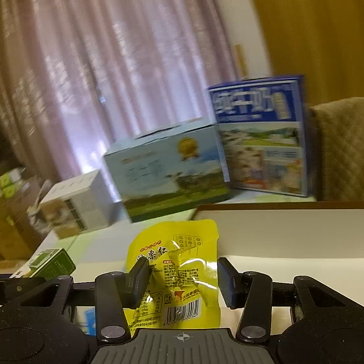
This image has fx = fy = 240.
**Looking at this photo, what's the depth of the spot at (262,286) (m)?**
0.081

**Judging by depth only, is the carton located at (49,262) nearer to the viewer than the white-lined box located at (311,233)?**
yes

**Can you tell if the crumpled yellow snack packet located at (180,265) is more than 0.2 metres away from the camera?**
no

**Which is at less depth: the spot at (257,250) or the spot at (247,23)?**
spot at (257,250)

**So how far away from us is the spot at (65,264) in this picture (m)?**
0.240

